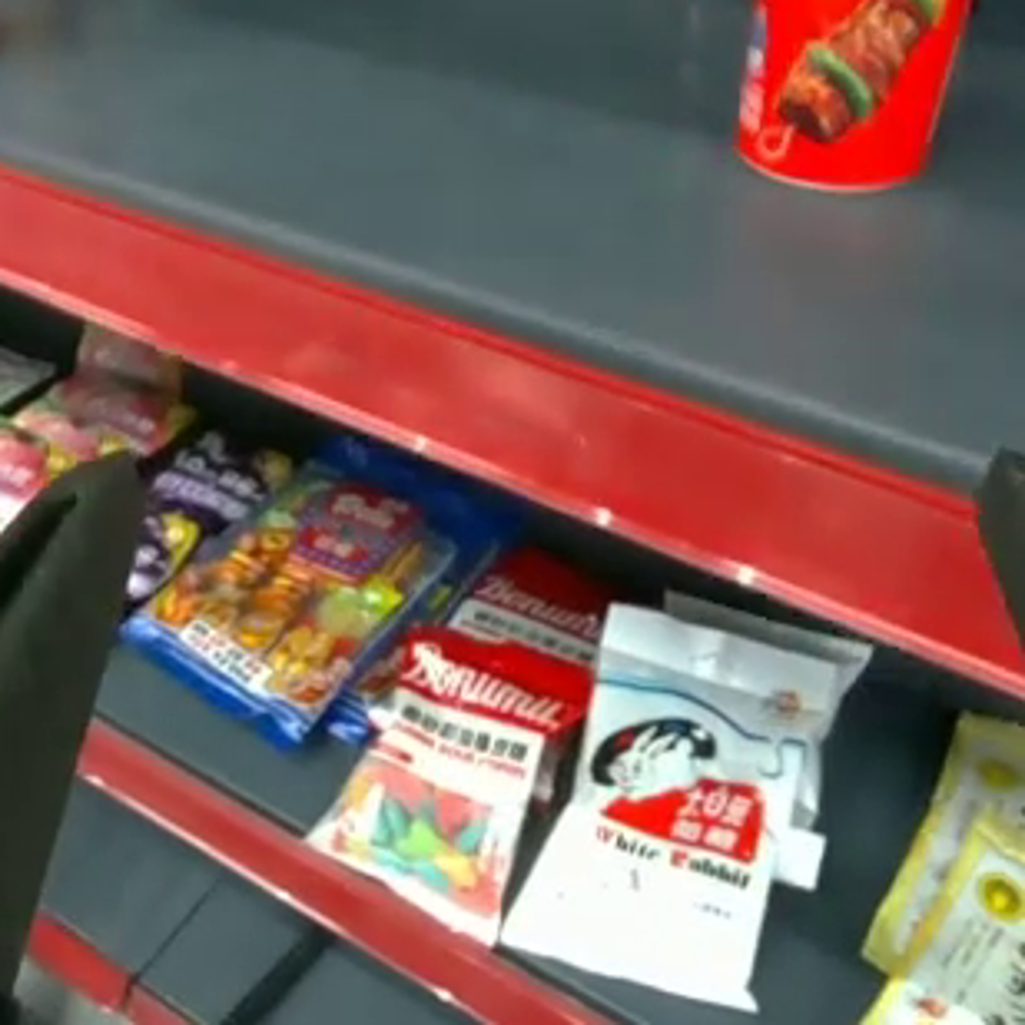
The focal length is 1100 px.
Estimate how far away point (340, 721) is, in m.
0.709
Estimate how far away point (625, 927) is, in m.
0.604
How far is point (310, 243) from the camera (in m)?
0.342
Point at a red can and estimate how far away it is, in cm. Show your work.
Location: (857, 44)
Edges: (754, 42), (955, 67)
Span in pixels = √((955 − 754)² + (67 − 42)²) = 203 px
Physical span ≈ 6.3 cm
Distance = focal length × physical span / span in pixels = 1100 × 6.3 / 203 = 34.1 cm
